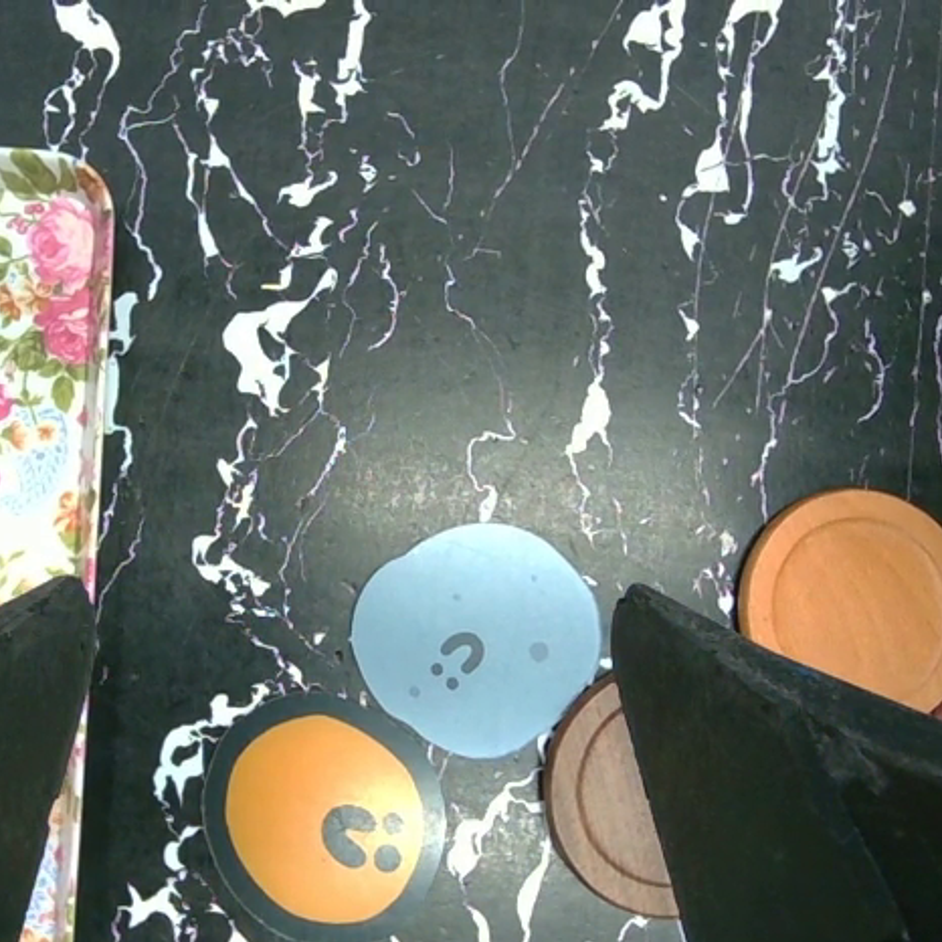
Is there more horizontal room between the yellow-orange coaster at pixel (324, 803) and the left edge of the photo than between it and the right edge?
no
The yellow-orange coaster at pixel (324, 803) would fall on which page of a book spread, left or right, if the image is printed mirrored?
right
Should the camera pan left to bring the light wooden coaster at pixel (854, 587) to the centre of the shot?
no
